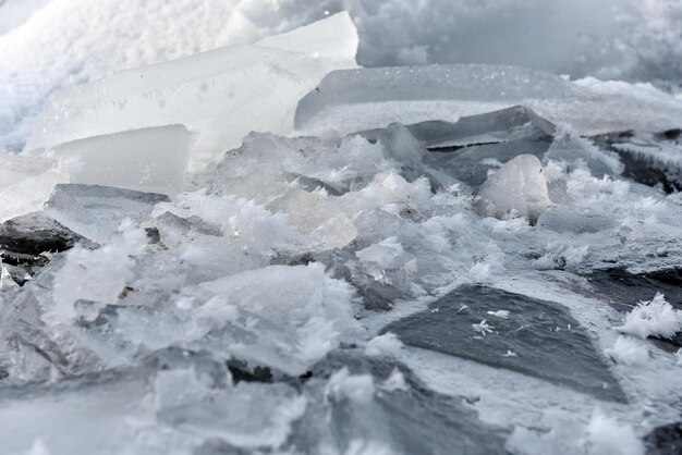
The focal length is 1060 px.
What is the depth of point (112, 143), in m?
1.32
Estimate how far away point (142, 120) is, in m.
1.36
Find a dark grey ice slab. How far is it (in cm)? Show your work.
Location: (431, 86)
Endpoints: (299, 101), (571, 84)
Apparent size = √((571 - 299)² + (101 - 84)²) = 273 px
Actual size ≈ 39.6 cm
Distance = focal length × actual size / apparent size = 1060 × 39.6 / 273 = 153.8 cm
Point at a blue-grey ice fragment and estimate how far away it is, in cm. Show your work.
Location: (513, 334)
Endpoints: (391, 323), (618, 384)
Apparent size = √((618 - 391)² + (384 - 323)²) = 235 px
Actual size ≈ 20.1 cm
Distance = focal length × actual size / apparent size = 1060 × 20.1 / 235 = 90.7 cm
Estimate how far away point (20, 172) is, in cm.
119.1
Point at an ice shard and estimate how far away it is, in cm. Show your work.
Location: (207, 91)
Endpoints: (31, 137), (354, 56)
Apparent size = √((354 - 31)² + (137 - 56)²) = 333 px
Actual size ≈ 44.0 cm
Distance = focal length × actual size / apparent size = 1060 × 44.0 / 333 = 140.1 cm
